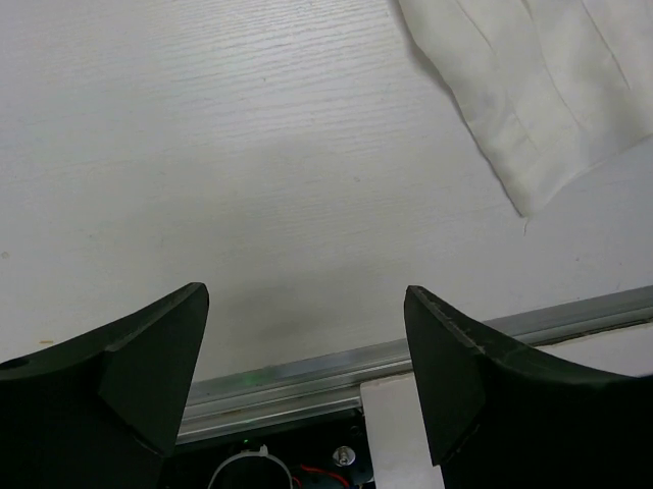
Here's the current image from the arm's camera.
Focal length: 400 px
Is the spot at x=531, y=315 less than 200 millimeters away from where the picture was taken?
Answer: Nope.
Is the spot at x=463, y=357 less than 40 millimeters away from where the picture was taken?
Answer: Nope.
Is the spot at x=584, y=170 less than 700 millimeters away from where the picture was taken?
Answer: Yep.
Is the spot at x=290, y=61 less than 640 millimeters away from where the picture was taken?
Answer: Yep.
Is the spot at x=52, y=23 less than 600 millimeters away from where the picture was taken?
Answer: Yep.
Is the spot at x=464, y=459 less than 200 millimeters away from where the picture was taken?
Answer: Yep.
